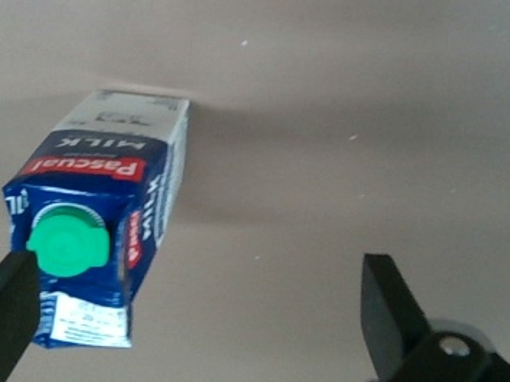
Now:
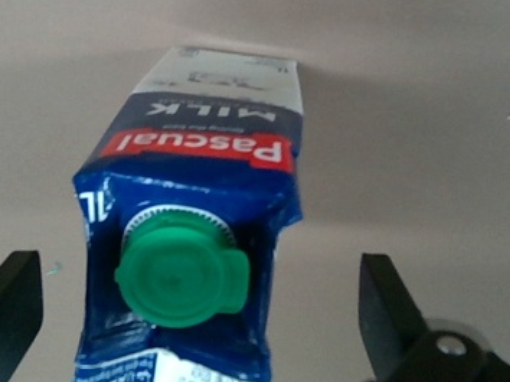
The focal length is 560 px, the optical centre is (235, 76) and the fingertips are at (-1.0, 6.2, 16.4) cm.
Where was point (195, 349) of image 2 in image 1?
[78, 290]
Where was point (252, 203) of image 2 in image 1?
[112, 201]
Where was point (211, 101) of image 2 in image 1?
[103, 135]
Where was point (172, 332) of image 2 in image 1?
[64, 281]
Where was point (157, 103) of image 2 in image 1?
[66, 138]
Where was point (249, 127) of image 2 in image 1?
[121, 153]
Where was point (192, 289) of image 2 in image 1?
[73, 252]
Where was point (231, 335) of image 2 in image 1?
[101, 281]
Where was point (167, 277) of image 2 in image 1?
[58, 246]
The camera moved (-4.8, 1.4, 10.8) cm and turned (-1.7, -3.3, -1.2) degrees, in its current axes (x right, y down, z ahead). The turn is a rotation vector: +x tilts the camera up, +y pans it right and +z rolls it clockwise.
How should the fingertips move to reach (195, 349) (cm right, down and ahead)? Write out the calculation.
Same point in image 1: (78, 290)
Lens distortion: small
With the camera's turn undone = (78, 290) rotated by (1.7, 3.3, 1.2) degrees = (110, 265)
Shift in x = 110 - 195 = -85 px
Pixels from centre = 110 - 235 = -125 px
Depth = (focal length * move right - pixels from centre * move ahead) / shift = (560 * (-4.8) - (-125) * 10.8) / (-85) = (-2688 - (-1350)) / (-85) = -1338 / (-85) = 15.7 cm
Right of the camera = (x - centre x) * depth / focal length = (195 - 235) * 15.7 / 560 = -1.1 cm
Down from the camera = (y - centre y) * depth / focal length = (349 - 76) * 15.7 / 560 = 7.7 cm
From the fingertips = (right, down, depth) - fingertips = (-1.1, 7.7, 15.7) - (-1.0, 6.2, 16.4) = (-0.1, 1.5, -0.7) cm
If I closed now, would that point be between the fingertips? maybe
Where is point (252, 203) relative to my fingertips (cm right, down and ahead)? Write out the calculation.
Same point in image 1: (112, 201)
Lens distortion: small
With the camera's turn undone = (112, 201) rotated by (1.7, 3.3, 1.2) degrees = (144, 180)
Shift in x = 144 - 252 = -108 px
Pixels from centre = 144 - 235 = -91 px
Depth = (focal length * move right - pixels from centre * move ahead) / shift = (560 * (-4.8) - (-91) * 10.8) / (-108) = (-2688 - (-982.8)) / (-108) = -1705.2 / (-108) = 15.8 cm
Right of the camera = (x - centre x) * depth / focal length = (252 - 235) * 15.8 / 560 = 0.5 cm
Down from the camera = (y - centre y) * depth / focal length = (203 - 76) * 15.8 / 560 = 3.6 cm
From the fingertips = (right, down, depth) - fingertips = (0.5, 3.6, 15.8) - (-1.0, 6.2, 16.4) = (1.5, -2.6, -0.6) cm
If I closed now, would that point be between the fingertips? no
